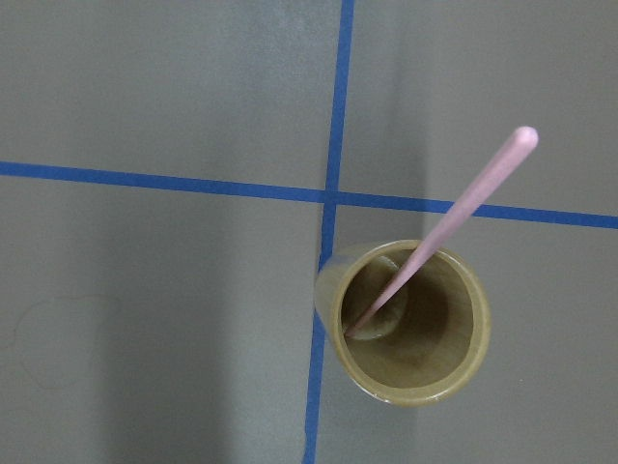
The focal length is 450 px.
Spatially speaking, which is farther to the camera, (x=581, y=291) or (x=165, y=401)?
(x=581, y=291)

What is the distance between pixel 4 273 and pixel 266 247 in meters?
0.197

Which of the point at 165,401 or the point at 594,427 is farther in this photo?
the point at 594,427

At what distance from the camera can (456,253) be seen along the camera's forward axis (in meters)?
0.357

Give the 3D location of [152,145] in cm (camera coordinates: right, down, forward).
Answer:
(-12.1, -6.5, 34.2)

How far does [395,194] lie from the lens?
1.162 feet

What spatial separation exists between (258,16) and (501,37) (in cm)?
19.6

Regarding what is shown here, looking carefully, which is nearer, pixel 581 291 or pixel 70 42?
pixel 70 42

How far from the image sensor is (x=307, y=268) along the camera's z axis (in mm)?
349

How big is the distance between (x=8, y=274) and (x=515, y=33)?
1.439 feet

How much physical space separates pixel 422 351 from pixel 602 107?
259mm

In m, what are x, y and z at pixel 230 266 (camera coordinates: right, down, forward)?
(-0.062, 0.028, 0.345)

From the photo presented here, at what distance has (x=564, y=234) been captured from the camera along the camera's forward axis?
1.191 feet

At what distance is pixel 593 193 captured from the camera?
0.365 meters

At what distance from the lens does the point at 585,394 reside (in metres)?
0.363

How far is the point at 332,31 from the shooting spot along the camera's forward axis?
13.86 inches

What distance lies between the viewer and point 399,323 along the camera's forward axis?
1.117ft

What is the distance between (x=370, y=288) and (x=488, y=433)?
154 mm

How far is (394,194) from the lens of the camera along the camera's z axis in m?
0.354

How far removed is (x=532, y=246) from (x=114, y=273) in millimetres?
330

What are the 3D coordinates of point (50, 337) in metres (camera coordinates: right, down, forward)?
(-0.196, 0.081, 0.336)
